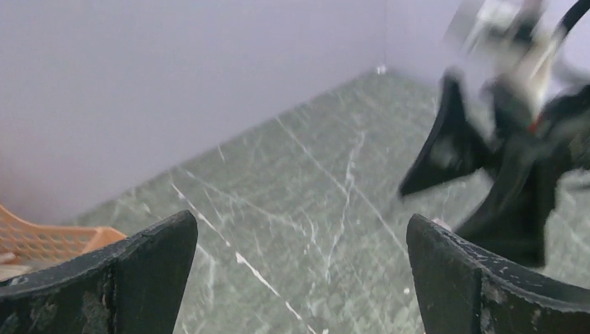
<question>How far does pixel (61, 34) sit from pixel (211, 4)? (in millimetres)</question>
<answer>236 mm</answer>
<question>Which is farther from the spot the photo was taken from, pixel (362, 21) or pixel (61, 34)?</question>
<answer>pixel (362, 21)</answer>
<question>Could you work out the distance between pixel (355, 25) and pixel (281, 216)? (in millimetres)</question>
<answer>541 mm</answer>
